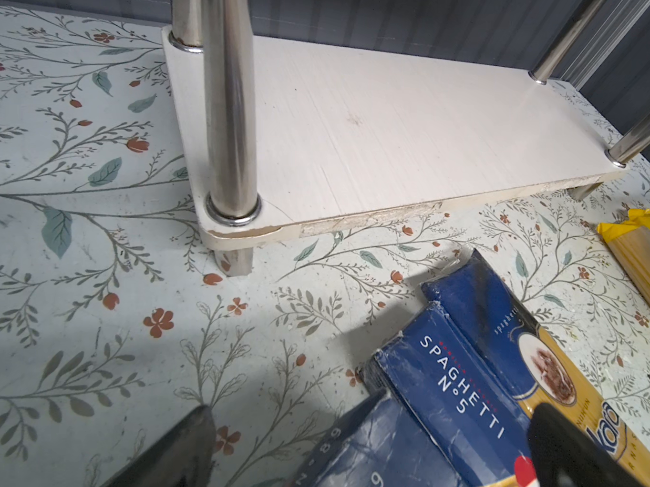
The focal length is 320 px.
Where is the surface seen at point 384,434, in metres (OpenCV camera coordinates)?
(0.028, 0.081, 0.143)

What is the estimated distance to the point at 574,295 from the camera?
307 mm

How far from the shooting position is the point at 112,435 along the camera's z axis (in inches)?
7.31

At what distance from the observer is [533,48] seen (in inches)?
23.91

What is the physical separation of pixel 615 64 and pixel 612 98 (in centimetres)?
6.6

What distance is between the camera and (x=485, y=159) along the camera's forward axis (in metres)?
0.285

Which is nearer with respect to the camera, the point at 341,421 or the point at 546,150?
the point at 341,421

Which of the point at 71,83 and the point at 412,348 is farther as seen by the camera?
the point at 71,83

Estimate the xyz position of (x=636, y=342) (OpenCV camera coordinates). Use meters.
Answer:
(0.322, 0.097, 0.289)

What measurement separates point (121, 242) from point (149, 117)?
0.407 feet

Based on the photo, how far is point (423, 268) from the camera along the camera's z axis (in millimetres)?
286

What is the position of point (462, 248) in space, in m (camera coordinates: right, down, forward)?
(0.138, 0.005, 0.303)

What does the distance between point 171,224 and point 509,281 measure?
300 mm

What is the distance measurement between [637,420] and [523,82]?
0.393 m

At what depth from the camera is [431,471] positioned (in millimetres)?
139

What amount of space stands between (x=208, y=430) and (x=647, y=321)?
1.461ft

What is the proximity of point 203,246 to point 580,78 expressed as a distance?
0.893m

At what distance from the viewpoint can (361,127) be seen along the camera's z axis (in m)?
0.267

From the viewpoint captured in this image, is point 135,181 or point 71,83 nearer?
point 135,181

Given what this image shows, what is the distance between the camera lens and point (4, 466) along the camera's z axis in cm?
17.3

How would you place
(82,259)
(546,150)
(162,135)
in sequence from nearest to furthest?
(82,259)
(162,135)
(546,150)

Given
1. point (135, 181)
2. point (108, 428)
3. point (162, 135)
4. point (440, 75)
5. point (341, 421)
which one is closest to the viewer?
point (341, 421)

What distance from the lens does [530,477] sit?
6.61 inches
